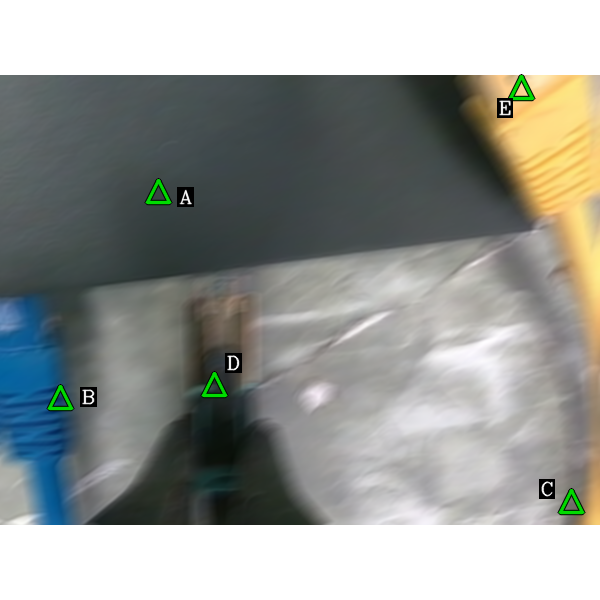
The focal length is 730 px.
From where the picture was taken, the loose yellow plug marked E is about 9.5 cm away.
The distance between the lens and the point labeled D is 13.1 cm.
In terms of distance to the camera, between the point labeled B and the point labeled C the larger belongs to the point labeled C.
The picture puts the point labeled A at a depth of 10.5 cm.
